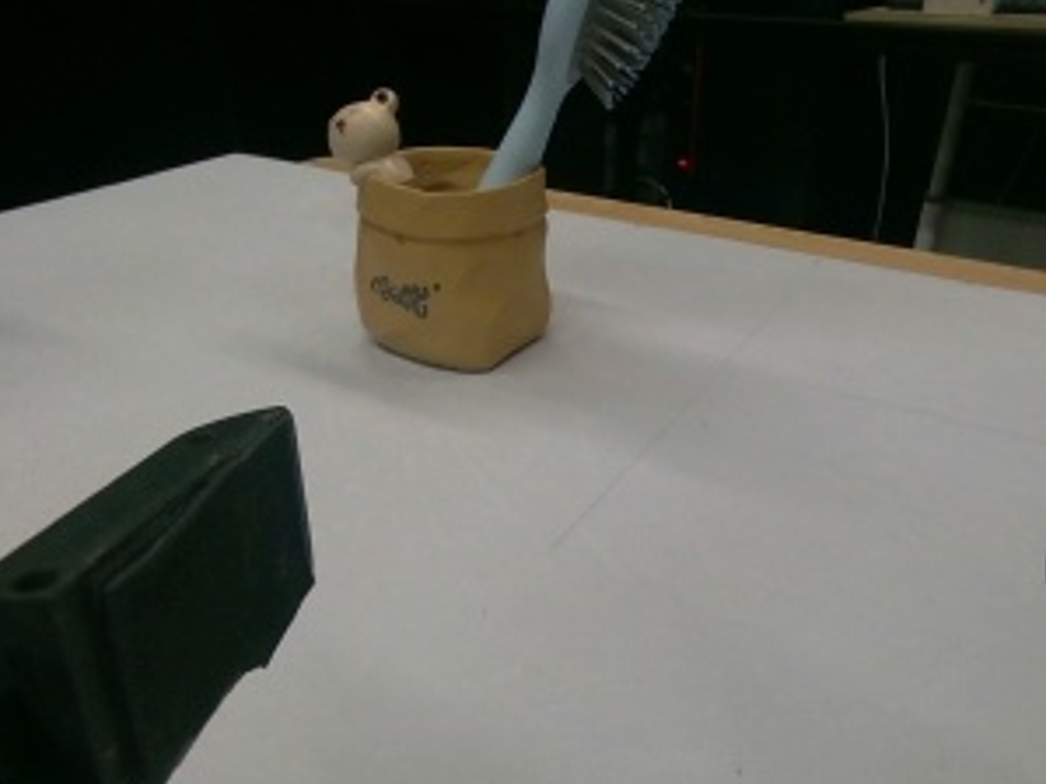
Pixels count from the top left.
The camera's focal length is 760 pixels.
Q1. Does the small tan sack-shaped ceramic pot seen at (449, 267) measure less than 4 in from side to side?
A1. yes

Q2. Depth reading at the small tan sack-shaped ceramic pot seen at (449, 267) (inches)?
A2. 11.6

